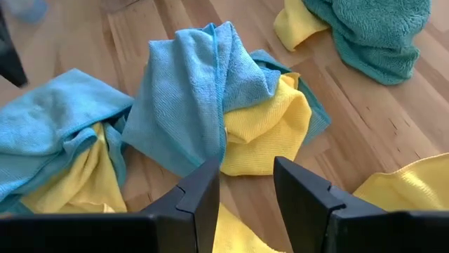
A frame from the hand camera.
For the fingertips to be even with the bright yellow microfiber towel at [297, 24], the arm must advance 9 inches.
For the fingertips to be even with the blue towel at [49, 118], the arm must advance 7 inches.
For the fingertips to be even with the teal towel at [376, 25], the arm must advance 7 inches.
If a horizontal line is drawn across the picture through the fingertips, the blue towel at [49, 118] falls above it.
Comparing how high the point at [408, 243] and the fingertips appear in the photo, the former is lower.
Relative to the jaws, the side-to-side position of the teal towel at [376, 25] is 6 inches right.
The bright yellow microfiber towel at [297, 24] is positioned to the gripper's right.
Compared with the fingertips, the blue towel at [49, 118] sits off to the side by 10 inches left.
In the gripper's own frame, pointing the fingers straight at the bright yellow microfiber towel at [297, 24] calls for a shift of 3 inches right and 3 inches up.
